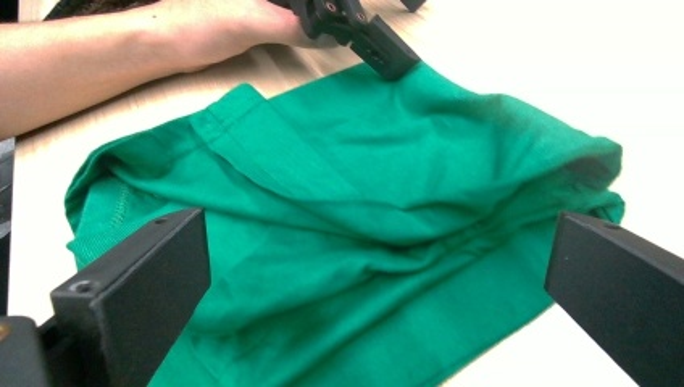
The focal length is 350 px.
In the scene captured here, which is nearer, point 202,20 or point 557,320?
point 557,320

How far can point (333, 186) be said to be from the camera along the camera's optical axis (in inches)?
6.75

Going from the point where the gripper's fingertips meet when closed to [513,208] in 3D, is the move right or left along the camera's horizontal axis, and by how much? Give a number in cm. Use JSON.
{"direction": "right", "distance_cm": 6.8}

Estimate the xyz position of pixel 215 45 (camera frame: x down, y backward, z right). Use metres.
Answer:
(-0.097, -0.229, -0.083)

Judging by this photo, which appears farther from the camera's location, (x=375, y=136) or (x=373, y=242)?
(x=375, y=136)

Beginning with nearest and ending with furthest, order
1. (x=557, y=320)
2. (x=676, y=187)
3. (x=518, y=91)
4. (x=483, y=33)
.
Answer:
(x=557, y=320)
(x=676, y=187)
(x=518, y=91)
(x=483, y=33)

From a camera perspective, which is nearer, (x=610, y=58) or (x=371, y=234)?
(x=371, y=234)

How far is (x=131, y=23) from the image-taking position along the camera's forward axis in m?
0.224

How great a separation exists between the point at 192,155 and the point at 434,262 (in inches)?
5.42

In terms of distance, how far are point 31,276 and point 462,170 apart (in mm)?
223

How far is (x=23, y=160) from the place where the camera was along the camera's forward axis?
9.16 inches

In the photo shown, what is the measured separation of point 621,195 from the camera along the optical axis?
0.169m

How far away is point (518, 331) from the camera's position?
139 mm

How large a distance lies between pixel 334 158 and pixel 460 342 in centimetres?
10.5

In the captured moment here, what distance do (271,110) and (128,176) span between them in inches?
3.28

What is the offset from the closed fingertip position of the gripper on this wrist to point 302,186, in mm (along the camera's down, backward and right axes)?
(-10, -59, -28)

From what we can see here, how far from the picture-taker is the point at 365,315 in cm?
14.9

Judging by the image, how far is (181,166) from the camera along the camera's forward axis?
189mm

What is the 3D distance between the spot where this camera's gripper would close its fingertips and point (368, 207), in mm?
52

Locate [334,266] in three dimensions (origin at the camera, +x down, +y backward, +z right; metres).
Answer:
(0.033, -0.156, -0.003)

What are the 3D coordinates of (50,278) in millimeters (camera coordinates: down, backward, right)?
(43, -177, -148)

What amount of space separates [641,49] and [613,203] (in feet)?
0.480

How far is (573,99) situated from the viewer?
21.0 cm

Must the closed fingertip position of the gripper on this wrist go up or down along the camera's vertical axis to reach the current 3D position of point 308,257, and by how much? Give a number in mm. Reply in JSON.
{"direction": "down", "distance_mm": 23}

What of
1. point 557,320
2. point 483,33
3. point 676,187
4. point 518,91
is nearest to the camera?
point 557,320

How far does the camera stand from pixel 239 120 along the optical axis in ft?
0.646

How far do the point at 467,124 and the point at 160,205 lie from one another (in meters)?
0.160
